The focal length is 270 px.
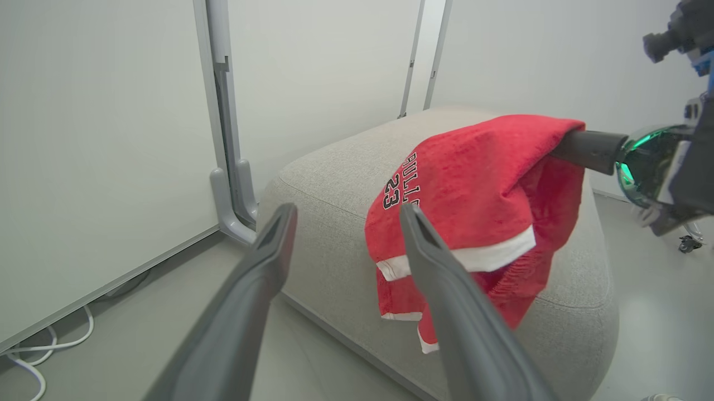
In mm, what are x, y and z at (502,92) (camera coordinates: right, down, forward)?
(662, -454, 1214)

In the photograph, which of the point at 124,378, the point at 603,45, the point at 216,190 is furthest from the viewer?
the point at 603,45

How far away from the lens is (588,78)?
1.017 m

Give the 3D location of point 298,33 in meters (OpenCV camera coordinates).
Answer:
(-0.163, -0.448, 0.754)

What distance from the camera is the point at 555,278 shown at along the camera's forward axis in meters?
0.305

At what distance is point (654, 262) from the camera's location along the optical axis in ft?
2.870

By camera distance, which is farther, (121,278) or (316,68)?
(316,68)

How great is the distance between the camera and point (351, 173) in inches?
18.33

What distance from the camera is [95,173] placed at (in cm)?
47.2

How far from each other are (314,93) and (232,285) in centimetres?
90.5

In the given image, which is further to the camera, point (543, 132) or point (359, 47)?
point (359, 47)

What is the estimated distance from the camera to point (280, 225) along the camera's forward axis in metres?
0.090

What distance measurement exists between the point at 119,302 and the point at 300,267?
487 millimetres

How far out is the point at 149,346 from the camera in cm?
52.3

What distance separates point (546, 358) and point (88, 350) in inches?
30.47

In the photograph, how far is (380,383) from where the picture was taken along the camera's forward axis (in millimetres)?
507

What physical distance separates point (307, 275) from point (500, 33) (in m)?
1.272

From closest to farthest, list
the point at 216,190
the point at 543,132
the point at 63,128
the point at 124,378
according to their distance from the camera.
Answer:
1. the point at 543,132
2. the point at 63,128
3. the point at 124,378
4. the point at 216,190

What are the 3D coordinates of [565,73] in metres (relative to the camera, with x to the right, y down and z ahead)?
(0.836, -0.478, 1.054)

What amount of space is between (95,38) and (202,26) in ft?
0.647

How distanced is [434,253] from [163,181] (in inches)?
26.66

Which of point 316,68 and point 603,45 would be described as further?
point 603,45

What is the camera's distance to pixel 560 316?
11.11 inches
